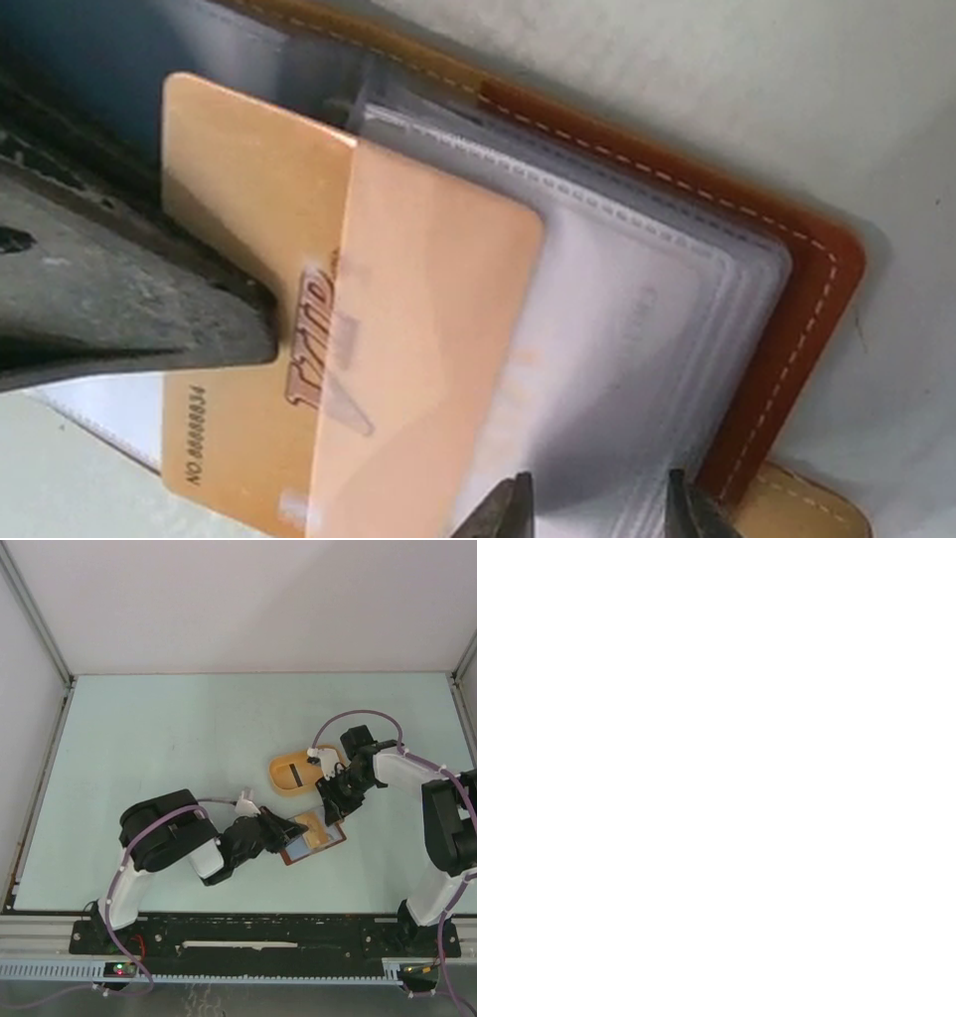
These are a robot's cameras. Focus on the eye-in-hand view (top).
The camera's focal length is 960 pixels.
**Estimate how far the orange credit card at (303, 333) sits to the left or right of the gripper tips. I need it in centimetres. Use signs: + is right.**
-4.5

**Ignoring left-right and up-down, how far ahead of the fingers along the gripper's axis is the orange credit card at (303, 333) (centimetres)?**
1.8

